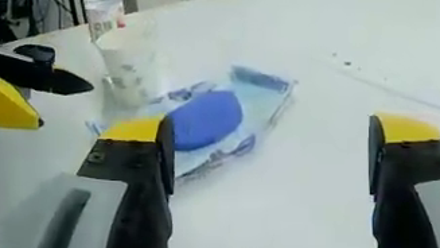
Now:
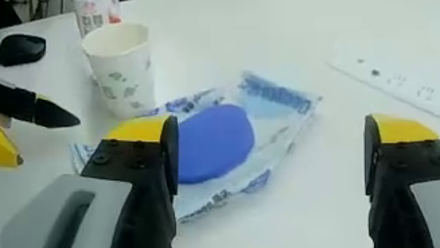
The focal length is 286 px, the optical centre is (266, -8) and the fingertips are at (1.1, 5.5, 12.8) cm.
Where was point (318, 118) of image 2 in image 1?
[296, 99]
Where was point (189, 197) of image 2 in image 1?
[188, 158]
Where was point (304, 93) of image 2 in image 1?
[283, 78]
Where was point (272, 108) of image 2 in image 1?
[257, 91]
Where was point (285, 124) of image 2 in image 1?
[268, 102]
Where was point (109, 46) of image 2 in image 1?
[122, 42]
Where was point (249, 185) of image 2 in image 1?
[238, 148]
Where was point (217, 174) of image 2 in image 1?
[211, 141]
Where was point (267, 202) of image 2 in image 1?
[254, 162]
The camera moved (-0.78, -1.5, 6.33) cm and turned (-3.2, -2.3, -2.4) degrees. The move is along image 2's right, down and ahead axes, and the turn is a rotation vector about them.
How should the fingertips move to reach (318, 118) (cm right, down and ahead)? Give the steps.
Match in image 1: (296, 99)
Lens distortion: too large to triangulate
Depth by eye ≈ 26.3 cm
Right of the camera ≈ 5.2 cm
Down from the camera ≈ 12.6 cm
Offset = (right, down, depth) - fingertips = (5.2, 12.6, 26.3) - (1.1, 5.5, 12.8) = (4.1, 7.1, 13.5) cm
Is that point where the fingertips would close? no
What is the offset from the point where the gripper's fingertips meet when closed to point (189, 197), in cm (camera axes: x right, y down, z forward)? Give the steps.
Match in image 1: (188, 158)
Lens distortion: too large to triangulate
Depth by eye ≈ 15.5 cm
Right of the camera ≈ -5.3 cm
Down from the camera ≈ 14.2 cm
Offset = (right, down, depth) - fingertips = (-5.3, 14.2, 15.5) - (1.1, 5.5, 12.8) = (-6.4, 8.7, 2.7) cm
Is that point where the fingertips would close? no
